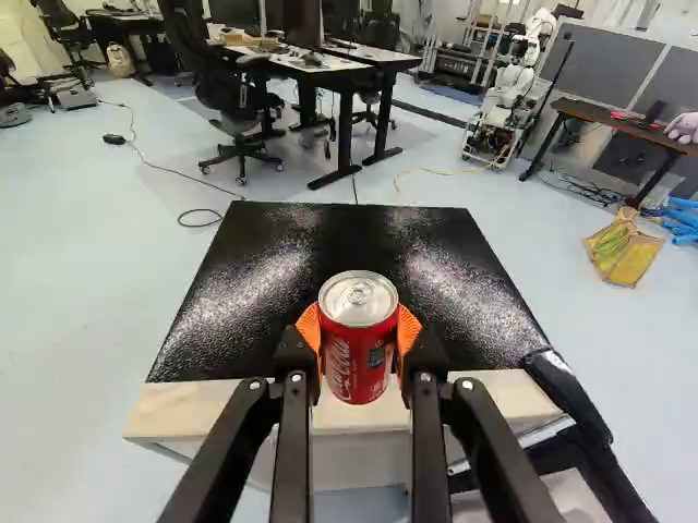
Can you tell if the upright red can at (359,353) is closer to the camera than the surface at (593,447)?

Yes.

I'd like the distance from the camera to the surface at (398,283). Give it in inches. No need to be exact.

I'd say 15 inches.

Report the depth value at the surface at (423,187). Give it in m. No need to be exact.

Somewhere near 2.25 metres.

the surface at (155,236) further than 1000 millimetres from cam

Yes.

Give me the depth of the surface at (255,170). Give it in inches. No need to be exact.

About 86 inches from the camera.

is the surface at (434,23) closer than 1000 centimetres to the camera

Yes.

